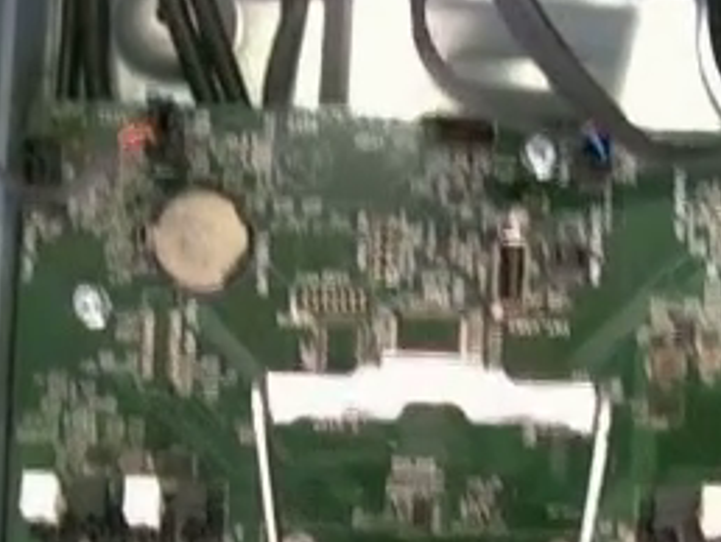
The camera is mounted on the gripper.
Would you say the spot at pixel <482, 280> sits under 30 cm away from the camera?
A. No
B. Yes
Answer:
B. Yes
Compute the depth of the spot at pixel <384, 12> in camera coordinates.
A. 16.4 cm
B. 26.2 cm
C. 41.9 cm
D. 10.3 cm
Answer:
B. 26.2 cm
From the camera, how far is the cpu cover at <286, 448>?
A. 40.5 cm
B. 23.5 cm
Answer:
B. 23.5 cm
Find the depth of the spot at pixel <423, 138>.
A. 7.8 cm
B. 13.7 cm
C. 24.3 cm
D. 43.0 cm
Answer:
C. 24.3 cm
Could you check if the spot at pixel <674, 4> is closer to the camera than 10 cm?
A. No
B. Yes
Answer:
A. No
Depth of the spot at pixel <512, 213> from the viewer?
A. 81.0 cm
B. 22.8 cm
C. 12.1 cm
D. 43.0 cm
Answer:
B. 22.8 cm
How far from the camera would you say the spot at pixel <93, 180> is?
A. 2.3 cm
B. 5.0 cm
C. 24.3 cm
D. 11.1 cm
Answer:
C. 24.3 cm
